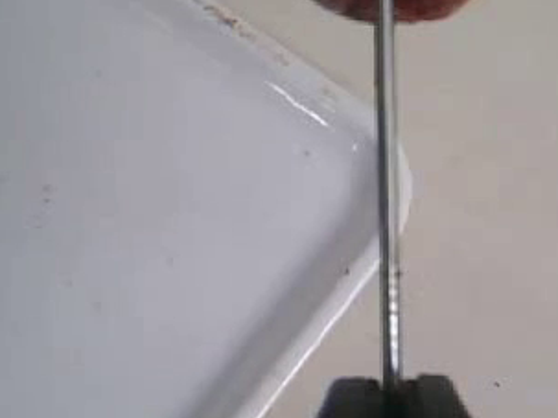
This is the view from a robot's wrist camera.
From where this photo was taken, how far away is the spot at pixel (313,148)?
about 282 mm
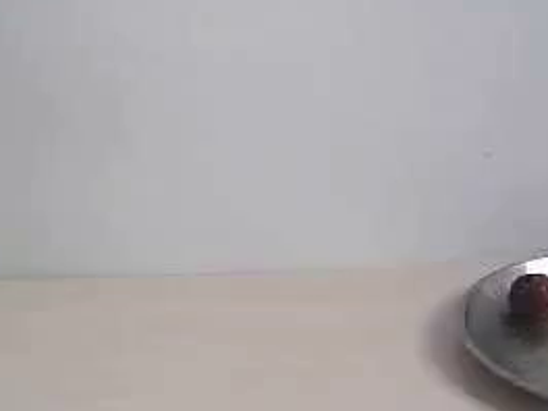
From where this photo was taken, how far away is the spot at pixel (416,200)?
about 675 mm
